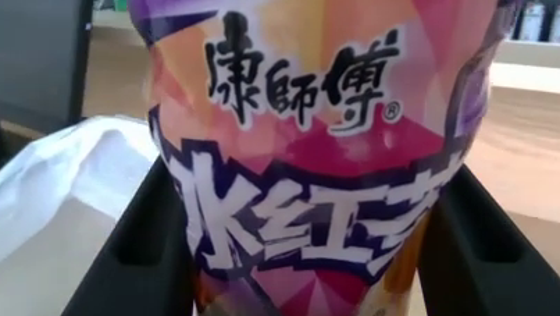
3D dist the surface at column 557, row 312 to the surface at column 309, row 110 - 50 millimeters.
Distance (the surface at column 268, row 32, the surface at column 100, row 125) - 231 millimeters.
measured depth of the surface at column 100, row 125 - 261 millimeters.
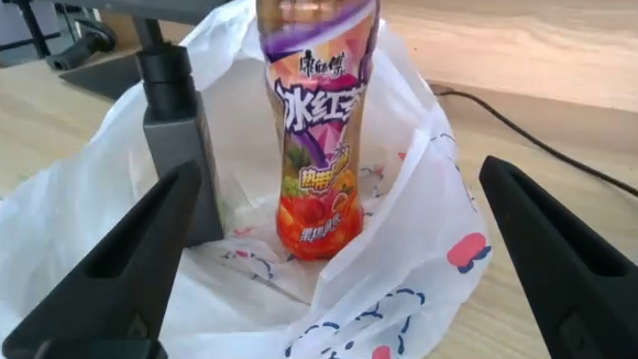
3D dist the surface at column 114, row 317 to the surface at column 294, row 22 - 132 millimeters.
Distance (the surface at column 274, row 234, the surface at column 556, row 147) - 317 millimeters.
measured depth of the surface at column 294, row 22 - 154 millimeters.
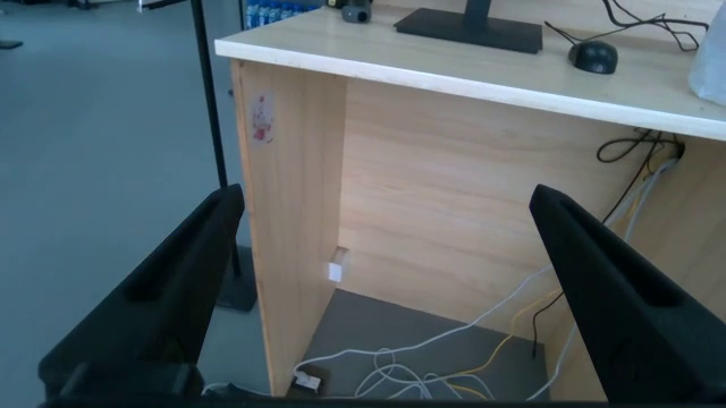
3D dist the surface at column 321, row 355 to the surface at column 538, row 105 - 1004 millimeters.
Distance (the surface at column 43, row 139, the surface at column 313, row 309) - 2168 millimeters.
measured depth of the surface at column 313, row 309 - 1162 millimeters.
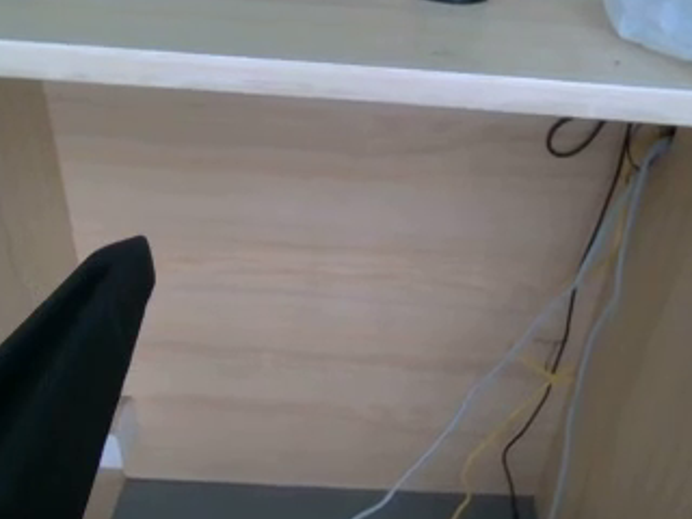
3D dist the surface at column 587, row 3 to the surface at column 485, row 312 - 588 millimeters.
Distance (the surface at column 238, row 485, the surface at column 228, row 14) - 989 millimeters.
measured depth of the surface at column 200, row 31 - 401 millimeters.
